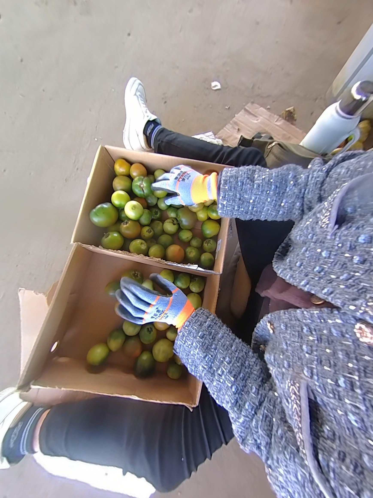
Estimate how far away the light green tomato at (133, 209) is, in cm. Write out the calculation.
Opposite edges: (133, 200), (133, 220)
Physical span ≈ 5.2 cm
Span in pixels = 220 - 200 = 20 px
Focal length ≈ 160 px
Depth = focal length × physical span / span in pixels = 160 × 5.2 / 20 = 41.6 cm
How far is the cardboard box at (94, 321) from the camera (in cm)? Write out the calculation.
Opposite edges: (17, 385), (200, 385)
Physical span ≈ 43.0 cm
Span in pixels = 200 - 17 = 183 px
Depth = focal length × physical span / span in pixels = 160 × 43.0 / 183 = 37.6 cm
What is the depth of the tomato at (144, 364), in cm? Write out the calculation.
Opposite edges: (144, 351), (144, 378)
Physical span ≈ 6.8 cm
Span in pixels = 378 - 351 = 27 px
Depth = focal length × physical span / span in pixels = 160 × 6.8 / 27 = 40.3 cm
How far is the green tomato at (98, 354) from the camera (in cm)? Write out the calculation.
Opposite edges: (87, 354), (108, 354)
Physical span ≈ 5.1 cm
Span in pixels = 108 - 87 = 21 px
Depth = focal length × physical span / span in pixels = 160 × 5.1 / 21 = 38.9 cm
